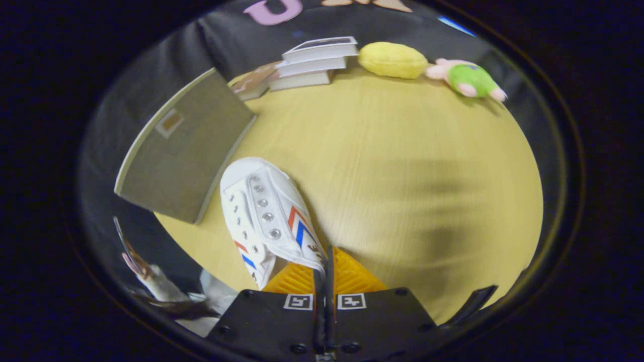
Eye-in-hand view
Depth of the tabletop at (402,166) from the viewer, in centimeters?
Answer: 19.5 cm
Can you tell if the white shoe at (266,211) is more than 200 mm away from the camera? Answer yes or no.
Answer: no
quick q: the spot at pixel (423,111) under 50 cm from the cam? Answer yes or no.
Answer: yes
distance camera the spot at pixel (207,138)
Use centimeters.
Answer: 21.7 cm
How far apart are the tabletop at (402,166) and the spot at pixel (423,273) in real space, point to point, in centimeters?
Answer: 15.3 cm
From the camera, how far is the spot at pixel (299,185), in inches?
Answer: 8.4 in
